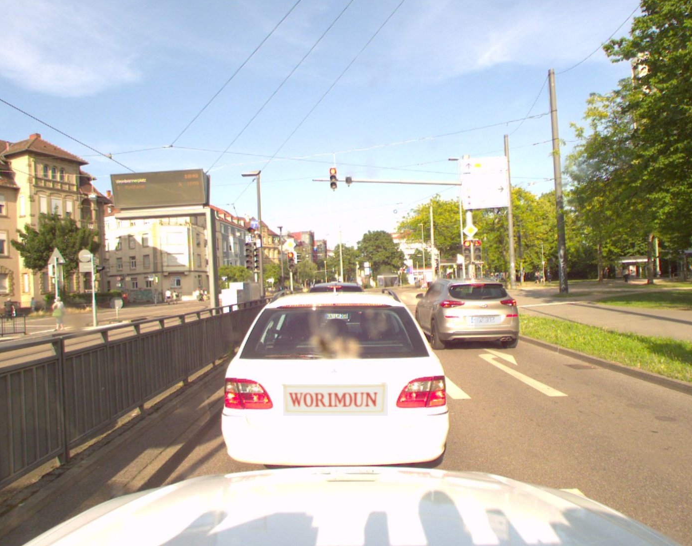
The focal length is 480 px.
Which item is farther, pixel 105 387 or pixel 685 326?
pixel 685 326

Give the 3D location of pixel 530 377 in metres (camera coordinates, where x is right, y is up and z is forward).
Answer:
(2.96, -1.66, 7.83)

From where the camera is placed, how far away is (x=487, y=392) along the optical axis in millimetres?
6784

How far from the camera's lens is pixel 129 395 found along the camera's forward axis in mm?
4741

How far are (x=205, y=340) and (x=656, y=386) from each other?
6642mm

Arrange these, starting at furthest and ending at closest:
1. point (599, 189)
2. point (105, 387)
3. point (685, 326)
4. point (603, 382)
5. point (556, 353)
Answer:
point (599, 189), point (685, 326), point (556, 353), point (603, 382), point (105, 387)

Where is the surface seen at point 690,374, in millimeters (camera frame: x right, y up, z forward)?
(4909, -1432, 6995)

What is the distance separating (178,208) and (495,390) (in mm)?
6103

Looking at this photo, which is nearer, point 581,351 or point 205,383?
point 205,383

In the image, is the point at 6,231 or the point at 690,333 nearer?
the point at 690,333

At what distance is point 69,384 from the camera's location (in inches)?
145

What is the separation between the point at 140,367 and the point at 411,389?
311 cm

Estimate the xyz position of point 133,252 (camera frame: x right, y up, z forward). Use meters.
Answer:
(-33.86, 3.18, 76.20)

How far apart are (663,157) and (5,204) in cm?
5333

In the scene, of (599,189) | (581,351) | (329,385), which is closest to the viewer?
(329,385)

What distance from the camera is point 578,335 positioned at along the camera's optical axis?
451 inches

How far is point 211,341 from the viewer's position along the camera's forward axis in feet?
25.6

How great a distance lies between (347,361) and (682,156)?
15.2 m

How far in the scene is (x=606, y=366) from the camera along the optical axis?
852cm

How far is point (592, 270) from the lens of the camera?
77.4m

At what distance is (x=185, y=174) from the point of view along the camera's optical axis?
8.53m

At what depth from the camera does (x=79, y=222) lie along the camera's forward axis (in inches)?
2035

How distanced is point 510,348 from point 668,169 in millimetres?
8410
